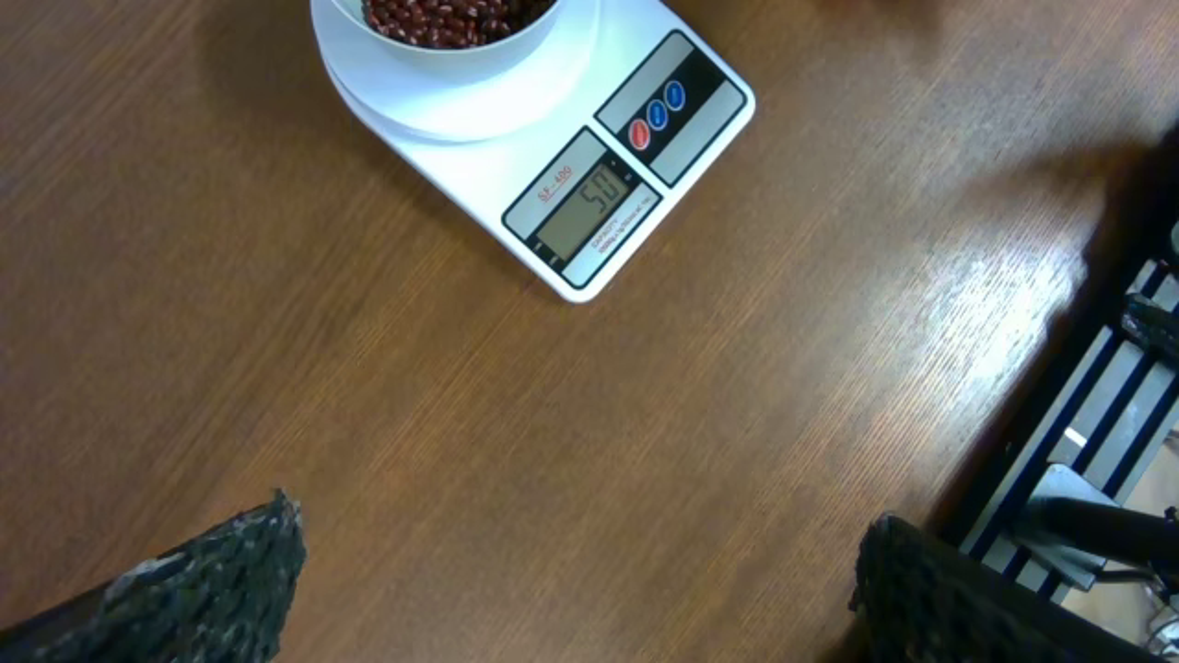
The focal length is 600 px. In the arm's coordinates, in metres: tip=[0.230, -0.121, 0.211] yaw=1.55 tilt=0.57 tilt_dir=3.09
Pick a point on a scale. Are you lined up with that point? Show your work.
Scale: at (566, 146)
Going straight down, the gripper lands at: (577, 444)
Offset right in the image ≈ -0.008 m
Offset up in the image ≈ 0.152 m
Image right, in the arm's axes = (cos(yaw), sin(yaw)) = (cos(1.55), sin(1.55)) = (0.021, 1.000)
Image up, in the arm's axes = (-sin(yaw), cos(yaw)) = (-1.000, 0.021)
Move = offset right × image right + offset up × image up = -0.008 × (0.021, 1.000) + 0.152 × (-1.000, 0.021) = (-0.152, -0.005) m
Target = tip + move = (0.230, -0.121) + (-0.152, -0.005) = (0.078, -0.126) m
Distance to move = √((-0.152)² + (-0.005)²) = 0.152 m
Lined up (within 0.02 m)? 0.152 ≥ 0.02, so no
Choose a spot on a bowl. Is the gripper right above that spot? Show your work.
Bowl: at (476, 63)
Going straight down, the gripper lands at: (577, 444)
Offset right in the image ≈ -0.049 m
Offset up in the image ≈ 0.170 m
Image right, in the arm's axes = (cos(yaw), sin(yaw)) = (cos(1.55), sin(1.55)) = (0.021, 1.000)
Image up, in the arm's axes = (-sin(yaw), cos(yaw)) = (-1.000, 0.021)
Move = offset right × image right + offset up × image up = -0.049 × (0.021, 1.000) + 0.170 × (-1.000, 0.021) = (-0.171, -0.045) m
Target = tip + move = (0.230, -0.121) + (-0.171, -0.045) = (0.059, -0.166) m
Distance to move = √((-0.171)² + (-0.045)²) = 0.177 m
Lined up (within 0.02 m)? 0.177 ≥ 0.02, so no
